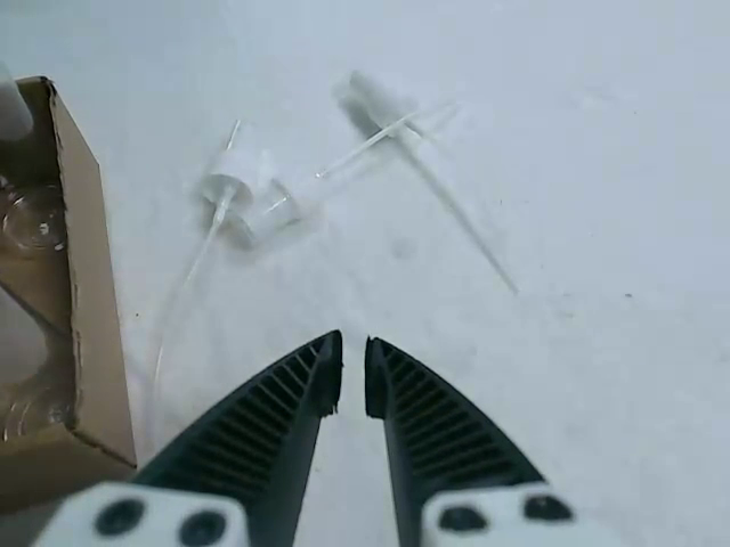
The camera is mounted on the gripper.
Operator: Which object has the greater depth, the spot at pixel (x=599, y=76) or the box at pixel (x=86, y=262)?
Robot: spot at pixel (x=599, y=76)
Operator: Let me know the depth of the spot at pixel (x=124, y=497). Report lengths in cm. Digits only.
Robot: 7.4
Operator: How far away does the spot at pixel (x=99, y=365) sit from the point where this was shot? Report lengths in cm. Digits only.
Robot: 18.0
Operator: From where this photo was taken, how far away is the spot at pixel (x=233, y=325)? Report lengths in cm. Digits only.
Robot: 22.2
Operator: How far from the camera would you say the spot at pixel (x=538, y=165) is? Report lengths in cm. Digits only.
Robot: 27.4
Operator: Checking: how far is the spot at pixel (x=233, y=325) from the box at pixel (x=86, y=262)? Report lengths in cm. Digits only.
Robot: 6.1
